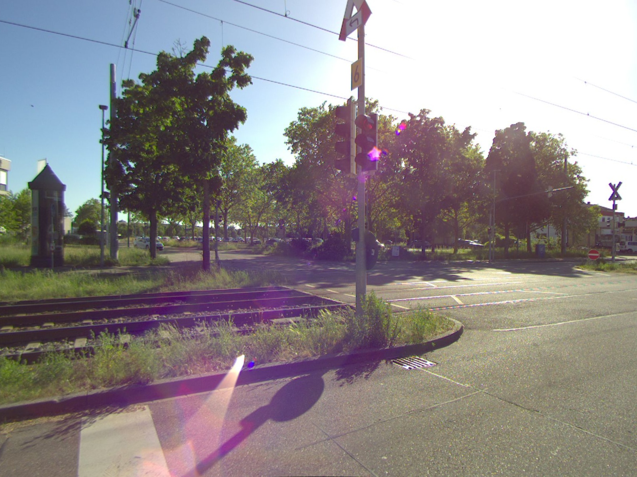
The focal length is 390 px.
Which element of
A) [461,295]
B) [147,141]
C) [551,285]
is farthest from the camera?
[551,285]

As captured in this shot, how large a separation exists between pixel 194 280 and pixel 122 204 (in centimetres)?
1689

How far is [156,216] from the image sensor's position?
29162 mm

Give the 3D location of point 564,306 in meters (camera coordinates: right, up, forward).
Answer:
(5.80, -1.54, 9.16)

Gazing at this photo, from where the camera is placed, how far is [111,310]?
27.9ft

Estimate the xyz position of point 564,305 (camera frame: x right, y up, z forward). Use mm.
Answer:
(6009, -1562, 9500)

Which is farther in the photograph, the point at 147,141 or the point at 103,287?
the point at 147,141

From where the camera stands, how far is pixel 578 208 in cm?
4811

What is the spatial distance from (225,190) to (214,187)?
0.40 metres

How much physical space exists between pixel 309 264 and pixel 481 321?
17437 mm

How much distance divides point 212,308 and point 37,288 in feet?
16.1

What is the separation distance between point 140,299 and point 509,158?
40.4 m

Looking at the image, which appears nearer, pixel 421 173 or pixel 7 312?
pixel 7 312

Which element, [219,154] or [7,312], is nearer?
[7,312]

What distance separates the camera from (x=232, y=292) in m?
11.2

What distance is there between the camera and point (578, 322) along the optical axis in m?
7.29

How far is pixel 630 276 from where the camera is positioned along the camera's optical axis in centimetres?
1706

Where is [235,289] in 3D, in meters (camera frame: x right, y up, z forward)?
(-2.57, -1.51, 12.17)

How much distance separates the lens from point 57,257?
854 inches

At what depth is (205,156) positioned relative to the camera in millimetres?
12364

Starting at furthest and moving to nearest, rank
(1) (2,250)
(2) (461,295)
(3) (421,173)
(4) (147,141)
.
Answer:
(3) (421,173), (1) (2,250), (4) (147,141), (2) (461,295)

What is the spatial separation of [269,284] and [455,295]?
18.8 feet

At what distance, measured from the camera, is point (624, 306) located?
9.22m
